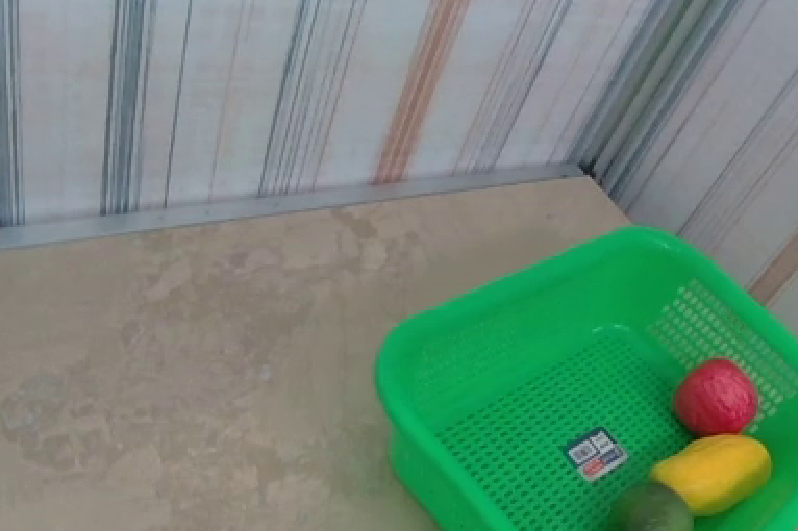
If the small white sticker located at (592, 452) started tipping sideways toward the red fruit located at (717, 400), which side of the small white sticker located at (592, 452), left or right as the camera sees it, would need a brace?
right
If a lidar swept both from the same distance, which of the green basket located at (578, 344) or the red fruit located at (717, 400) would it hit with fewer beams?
the red fruit
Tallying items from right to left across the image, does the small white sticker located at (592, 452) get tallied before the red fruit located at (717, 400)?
no
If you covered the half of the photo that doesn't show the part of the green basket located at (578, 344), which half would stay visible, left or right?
right
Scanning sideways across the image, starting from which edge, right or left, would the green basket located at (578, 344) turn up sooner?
right
